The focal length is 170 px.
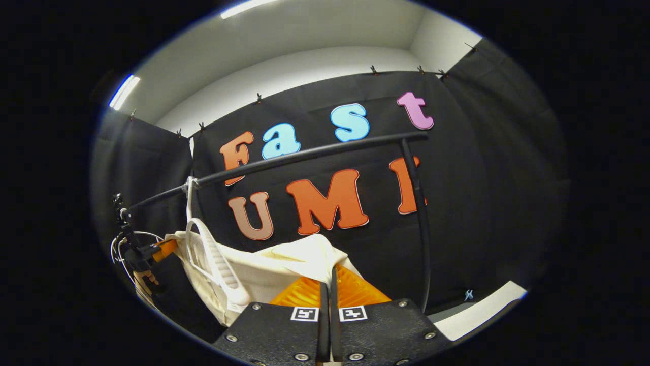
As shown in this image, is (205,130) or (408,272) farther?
(205,130)

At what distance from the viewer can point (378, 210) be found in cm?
78.9

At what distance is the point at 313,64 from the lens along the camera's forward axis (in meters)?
1.063

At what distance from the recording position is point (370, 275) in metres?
0.801

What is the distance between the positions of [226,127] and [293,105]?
0.543 m

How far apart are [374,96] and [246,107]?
0.917 m

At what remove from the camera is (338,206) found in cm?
81.0

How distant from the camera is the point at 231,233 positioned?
93.3 centimetres

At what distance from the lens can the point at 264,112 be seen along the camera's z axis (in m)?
0.952

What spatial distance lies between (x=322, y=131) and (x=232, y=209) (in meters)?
0.795

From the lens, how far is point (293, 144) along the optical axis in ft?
2.921

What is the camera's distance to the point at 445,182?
76.0cm

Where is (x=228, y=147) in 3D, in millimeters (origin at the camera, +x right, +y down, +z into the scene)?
(-679, -309, 946)

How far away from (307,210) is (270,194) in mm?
234

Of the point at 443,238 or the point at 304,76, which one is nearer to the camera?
the point at 443,238

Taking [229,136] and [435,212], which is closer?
[435,212]

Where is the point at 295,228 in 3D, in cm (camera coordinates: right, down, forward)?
(-17.0, 25.6, 84.9)

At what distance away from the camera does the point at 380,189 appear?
0.796 m

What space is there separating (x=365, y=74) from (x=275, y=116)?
74.2 cm

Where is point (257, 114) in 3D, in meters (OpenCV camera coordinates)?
(-0.483, -0.573, 0.957)

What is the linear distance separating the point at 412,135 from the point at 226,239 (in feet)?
4.015
